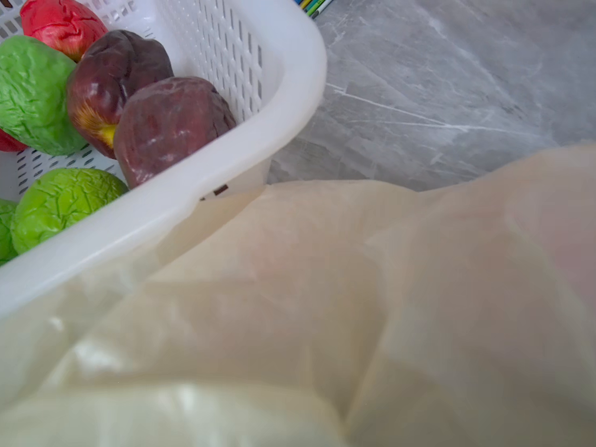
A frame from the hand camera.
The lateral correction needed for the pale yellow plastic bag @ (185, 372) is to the left.
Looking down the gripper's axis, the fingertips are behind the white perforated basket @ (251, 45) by 0.072 m.
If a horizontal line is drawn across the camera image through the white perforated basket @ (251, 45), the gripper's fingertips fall below it.
